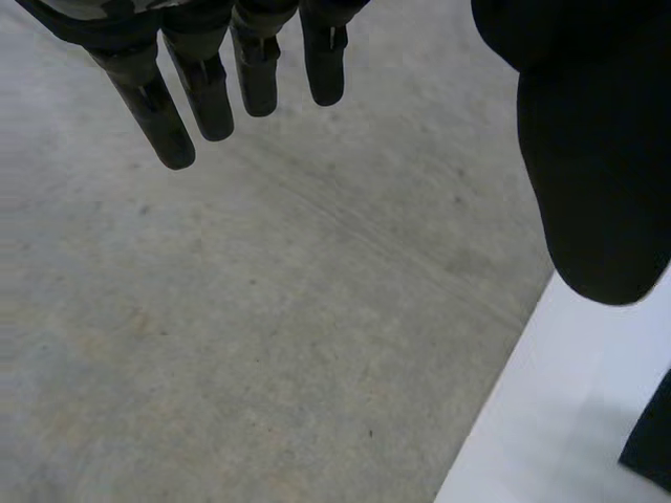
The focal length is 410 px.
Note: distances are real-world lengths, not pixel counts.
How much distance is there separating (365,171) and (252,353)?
10.84 inches

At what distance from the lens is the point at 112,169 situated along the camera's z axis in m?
0.536

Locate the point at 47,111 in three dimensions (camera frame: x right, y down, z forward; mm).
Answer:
(-388, -193, 548)

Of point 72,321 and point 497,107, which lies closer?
point 72,321

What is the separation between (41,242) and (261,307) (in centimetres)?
29.0

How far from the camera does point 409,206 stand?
21.32 inches

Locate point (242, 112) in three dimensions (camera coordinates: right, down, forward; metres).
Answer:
(-0.128, -0.194, 0.559)

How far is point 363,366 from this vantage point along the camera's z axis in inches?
19.70

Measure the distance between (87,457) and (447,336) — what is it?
0.445m

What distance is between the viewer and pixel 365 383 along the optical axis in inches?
19.55

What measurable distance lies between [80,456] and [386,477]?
353 mm

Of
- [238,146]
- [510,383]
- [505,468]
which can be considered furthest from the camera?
[238,146]

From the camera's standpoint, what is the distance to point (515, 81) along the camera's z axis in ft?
1.919

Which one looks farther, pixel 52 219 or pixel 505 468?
pixel 52 219

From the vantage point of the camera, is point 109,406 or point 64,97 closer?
point 109,406

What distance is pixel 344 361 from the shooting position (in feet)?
1.642

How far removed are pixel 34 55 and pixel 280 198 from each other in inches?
15.77

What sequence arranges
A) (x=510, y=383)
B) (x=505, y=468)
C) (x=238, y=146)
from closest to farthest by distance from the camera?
1. (x=505, y=468)
2. (x=510, y=383)
3. (x=238, y=146)

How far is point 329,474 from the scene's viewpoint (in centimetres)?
47.5

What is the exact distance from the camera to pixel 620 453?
0.263m

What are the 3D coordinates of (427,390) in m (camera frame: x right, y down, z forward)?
(0.110, 0.164, 0.498)

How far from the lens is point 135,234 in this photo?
0.520 metres

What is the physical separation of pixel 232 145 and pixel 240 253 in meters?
0.148
